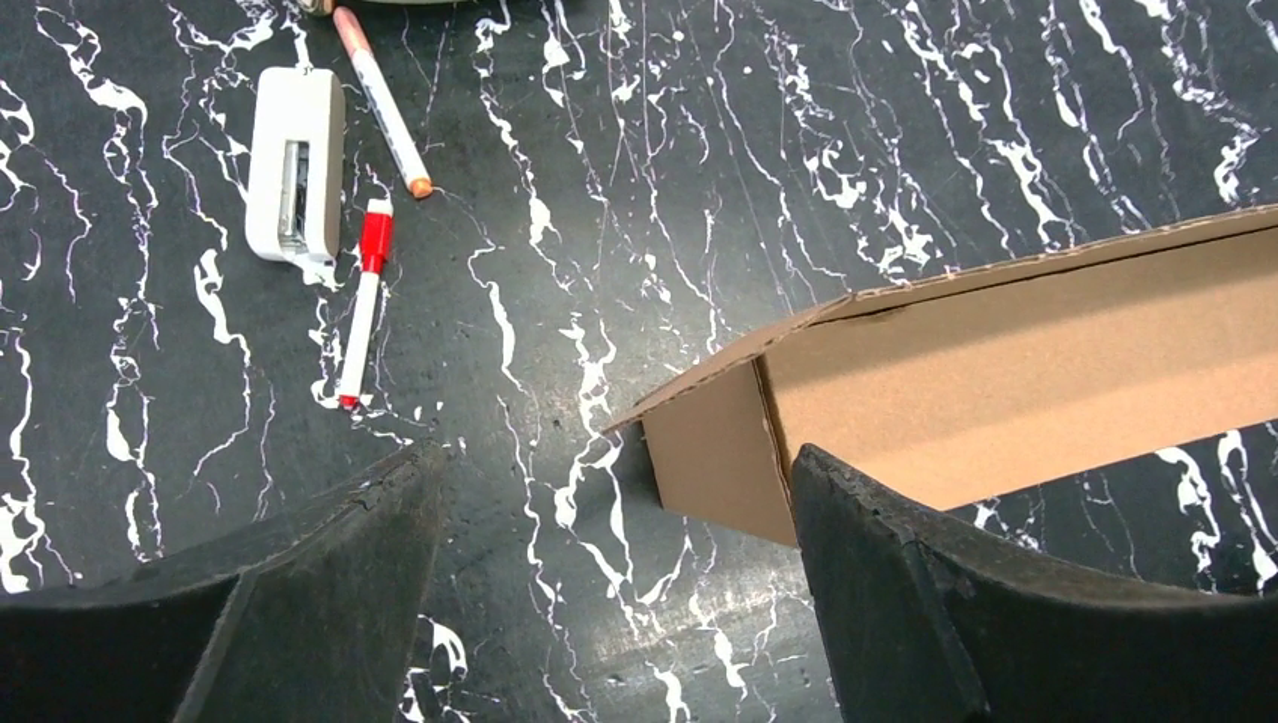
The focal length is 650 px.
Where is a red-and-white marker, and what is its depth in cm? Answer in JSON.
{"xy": [379, 217], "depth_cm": 34.8}
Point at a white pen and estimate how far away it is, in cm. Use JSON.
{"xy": [406, 154], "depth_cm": 36.0}
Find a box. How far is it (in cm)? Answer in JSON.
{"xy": [996, 377], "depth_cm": 19.0}
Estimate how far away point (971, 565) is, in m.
0.075
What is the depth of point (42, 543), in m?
0.307
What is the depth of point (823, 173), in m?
0.405
